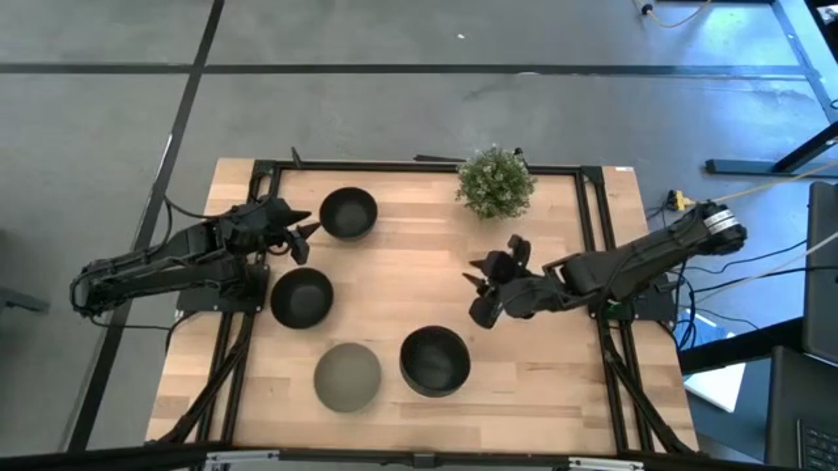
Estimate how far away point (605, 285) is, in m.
0.664
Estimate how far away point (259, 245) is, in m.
0.850
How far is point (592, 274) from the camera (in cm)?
67.4
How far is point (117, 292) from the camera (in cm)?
82.2
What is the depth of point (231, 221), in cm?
75.3
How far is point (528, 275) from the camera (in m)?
0.754
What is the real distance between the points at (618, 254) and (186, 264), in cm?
77.6
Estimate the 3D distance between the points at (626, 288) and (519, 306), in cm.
36.0
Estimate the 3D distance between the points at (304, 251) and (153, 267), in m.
0.275
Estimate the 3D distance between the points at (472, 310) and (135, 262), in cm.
62.7
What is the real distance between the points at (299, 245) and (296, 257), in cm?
2.7
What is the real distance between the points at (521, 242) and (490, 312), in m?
0.148
